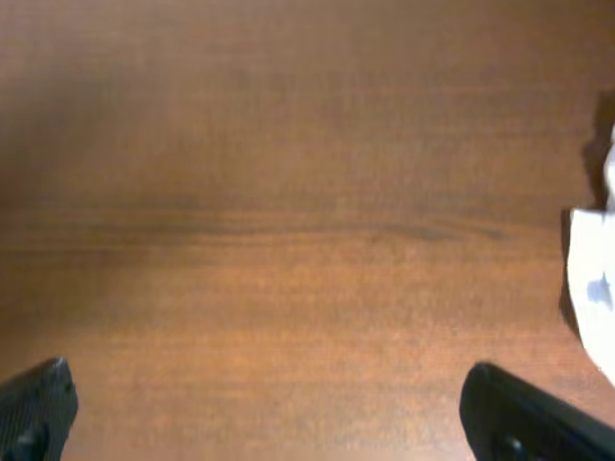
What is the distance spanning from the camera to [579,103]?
37.5 cm

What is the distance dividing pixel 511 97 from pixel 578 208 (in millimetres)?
108

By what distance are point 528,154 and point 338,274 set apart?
0.19m

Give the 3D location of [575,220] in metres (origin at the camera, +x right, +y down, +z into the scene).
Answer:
(0.203, -0.007, 0.334)

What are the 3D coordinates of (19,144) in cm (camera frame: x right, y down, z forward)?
(-24.1, -7.3, 32.5)

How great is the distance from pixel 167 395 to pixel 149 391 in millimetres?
12

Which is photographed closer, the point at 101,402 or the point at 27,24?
the point at 101,402

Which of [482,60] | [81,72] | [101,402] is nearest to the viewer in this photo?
[101,402]

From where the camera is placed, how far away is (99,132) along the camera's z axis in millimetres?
334

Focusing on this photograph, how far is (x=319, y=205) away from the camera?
0.32 m

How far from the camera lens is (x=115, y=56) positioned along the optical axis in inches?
14.30

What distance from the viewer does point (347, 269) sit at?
0.31m

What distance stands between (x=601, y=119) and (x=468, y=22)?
0.470ft

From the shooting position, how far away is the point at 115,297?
0.29m

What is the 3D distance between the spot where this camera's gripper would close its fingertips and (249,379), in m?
0.19

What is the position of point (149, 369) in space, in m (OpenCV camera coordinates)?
(-0.107, 0.094, 0.272)

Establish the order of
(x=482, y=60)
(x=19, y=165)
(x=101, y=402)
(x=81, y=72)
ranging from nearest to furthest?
(x=101, y=402)
(x=19, y=165)
(x=81, y=72)
(x=482, y=60)

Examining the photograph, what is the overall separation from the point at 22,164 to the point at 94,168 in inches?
2.40

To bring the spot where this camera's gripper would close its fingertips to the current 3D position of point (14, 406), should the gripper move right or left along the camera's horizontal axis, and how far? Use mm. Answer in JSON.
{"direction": "left", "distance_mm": 42}

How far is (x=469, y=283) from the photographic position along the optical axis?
31.0 cm

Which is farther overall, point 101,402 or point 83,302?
point 83,302

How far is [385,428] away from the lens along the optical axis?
10.70 inches

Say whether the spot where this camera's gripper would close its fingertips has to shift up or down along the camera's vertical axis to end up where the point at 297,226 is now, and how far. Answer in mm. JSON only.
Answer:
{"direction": "up", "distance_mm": 38}

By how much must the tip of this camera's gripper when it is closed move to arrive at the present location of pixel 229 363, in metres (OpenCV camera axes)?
(-0.043, 0.055, 0.183)

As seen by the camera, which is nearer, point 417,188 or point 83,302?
point 83,302

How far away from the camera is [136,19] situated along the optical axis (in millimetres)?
380

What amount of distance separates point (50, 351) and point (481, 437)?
28.2cm
